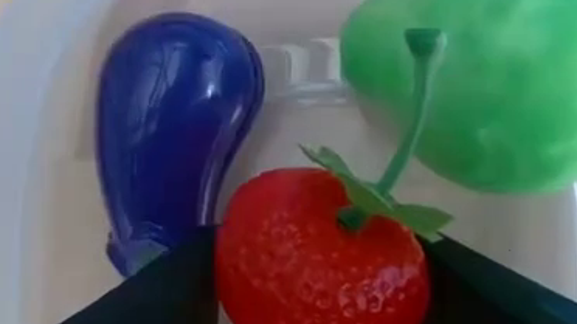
Prompt: Which object has the greater depth, the surface at 332,124 or the surface at 543,158?
A. the surface at 543,158
B. the surface at 332,124
Response: B

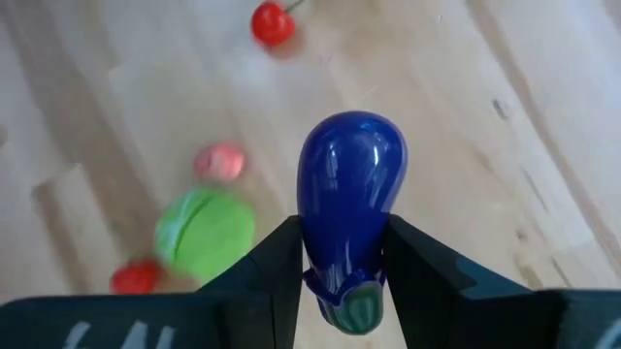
Prompt: Which object has the greater depth, the surface at 81,42 or the surface at 434,232?
A. the surface at 81,42
B. the surface at 434,232
Response: A

